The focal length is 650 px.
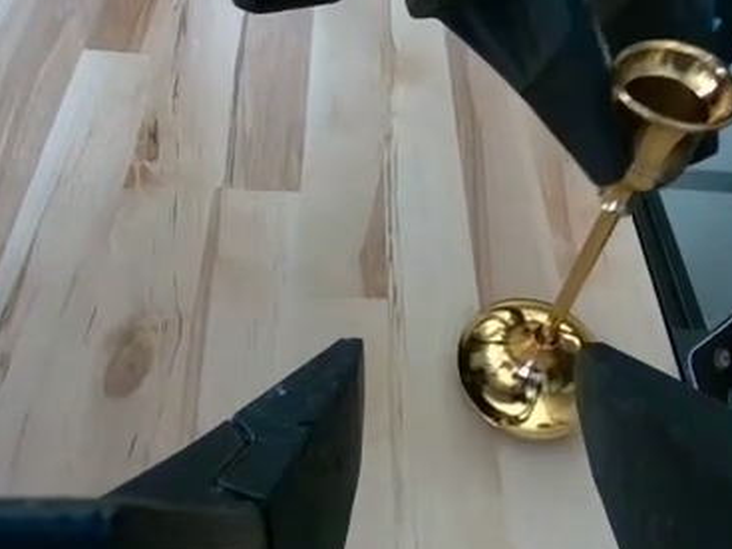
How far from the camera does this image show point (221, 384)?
0.913 feet

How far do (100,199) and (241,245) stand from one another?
75mm

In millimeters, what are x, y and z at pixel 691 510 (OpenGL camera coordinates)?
(36, -26, -69)

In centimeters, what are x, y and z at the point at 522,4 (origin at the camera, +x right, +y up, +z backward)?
(4.1, 7.0, -16.3)

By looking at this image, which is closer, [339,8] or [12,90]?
[12,90]

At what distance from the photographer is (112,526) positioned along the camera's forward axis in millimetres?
36

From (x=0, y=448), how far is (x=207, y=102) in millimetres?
210

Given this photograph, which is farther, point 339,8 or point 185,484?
point 339,8

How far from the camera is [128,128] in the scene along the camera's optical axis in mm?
357

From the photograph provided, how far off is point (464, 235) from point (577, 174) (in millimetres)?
89

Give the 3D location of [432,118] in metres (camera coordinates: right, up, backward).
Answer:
(0.041, 0.094, -0.385)

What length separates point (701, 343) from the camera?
0.920ft

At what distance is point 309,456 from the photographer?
0.072m

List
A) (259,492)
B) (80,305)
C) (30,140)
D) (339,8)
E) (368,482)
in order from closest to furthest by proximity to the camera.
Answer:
(259,492) < (368,482) < (80,305) < (30,140) < (339,8)

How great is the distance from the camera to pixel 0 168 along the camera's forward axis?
33.4 centimetres

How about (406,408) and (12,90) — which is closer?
(406,408)

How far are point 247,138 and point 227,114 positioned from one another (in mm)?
22

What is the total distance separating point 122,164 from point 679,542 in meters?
0.328

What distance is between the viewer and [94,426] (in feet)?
0.866

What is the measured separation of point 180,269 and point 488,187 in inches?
6.66

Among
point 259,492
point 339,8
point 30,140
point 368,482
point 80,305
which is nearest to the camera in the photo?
point 259,492

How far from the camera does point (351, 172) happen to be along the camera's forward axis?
13.94 inches

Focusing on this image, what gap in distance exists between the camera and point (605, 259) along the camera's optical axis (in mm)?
335
